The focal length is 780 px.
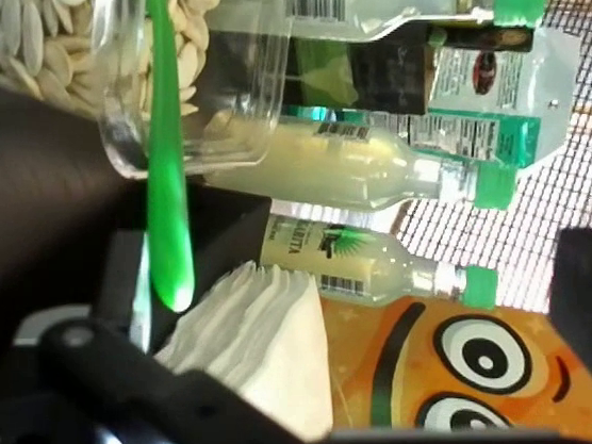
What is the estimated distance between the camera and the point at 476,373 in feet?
1.95

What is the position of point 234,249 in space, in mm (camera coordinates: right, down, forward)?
(-32, 14, 402)

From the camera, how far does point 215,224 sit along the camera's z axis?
1.298 ft

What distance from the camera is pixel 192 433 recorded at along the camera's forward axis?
0.289 ft

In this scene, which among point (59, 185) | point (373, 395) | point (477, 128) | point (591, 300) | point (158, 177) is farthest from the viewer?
point (477, 128)

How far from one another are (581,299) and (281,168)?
0.28 metres

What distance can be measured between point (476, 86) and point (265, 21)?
0.47m

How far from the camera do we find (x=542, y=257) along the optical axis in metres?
1.80

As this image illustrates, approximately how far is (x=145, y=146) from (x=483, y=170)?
23.8 cm

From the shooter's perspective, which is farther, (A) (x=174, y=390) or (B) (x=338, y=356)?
(B) (x=338, y=356)

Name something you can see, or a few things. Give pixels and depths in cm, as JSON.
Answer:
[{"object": "spoon handle", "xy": [169, 202], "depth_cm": 19.5}]

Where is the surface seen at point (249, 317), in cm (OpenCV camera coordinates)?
(-2.2, 4.4, 36.8)

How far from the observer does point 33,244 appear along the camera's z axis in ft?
0.93

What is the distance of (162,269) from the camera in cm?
18.5

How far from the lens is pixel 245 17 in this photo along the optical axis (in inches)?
12.46

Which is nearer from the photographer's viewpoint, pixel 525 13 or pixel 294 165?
pixel 525 13

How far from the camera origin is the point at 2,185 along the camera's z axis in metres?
0.26

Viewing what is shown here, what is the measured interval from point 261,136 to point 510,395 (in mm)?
344
